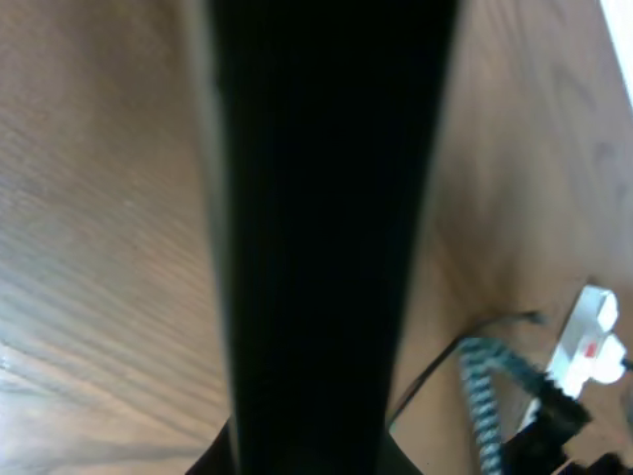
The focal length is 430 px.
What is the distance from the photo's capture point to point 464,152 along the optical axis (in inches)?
13.95

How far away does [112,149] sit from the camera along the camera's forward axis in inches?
7.84

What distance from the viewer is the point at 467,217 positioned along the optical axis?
37.2cm

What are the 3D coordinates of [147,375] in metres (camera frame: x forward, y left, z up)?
(0.229, 0.092, -0.075)

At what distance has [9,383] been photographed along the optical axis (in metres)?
0.191

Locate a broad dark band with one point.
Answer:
(327, 198)

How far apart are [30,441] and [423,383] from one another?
0.294 metres

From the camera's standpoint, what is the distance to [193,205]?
0.227 metres

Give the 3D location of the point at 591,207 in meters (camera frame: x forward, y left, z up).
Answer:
(0.514, -0.326, 0.035)

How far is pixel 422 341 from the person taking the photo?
1.201 feet

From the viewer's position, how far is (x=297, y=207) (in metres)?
0.256

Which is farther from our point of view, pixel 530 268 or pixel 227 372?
pixel 530 268

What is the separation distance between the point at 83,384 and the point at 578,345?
20.20 inches

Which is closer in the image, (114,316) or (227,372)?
(114,316)

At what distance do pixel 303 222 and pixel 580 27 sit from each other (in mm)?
373

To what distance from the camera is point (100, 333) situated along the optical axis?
0.692 ft

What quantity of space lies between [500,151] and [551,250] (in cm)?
15.8

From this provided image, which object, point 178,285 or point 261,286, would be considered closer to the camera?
point 178,285
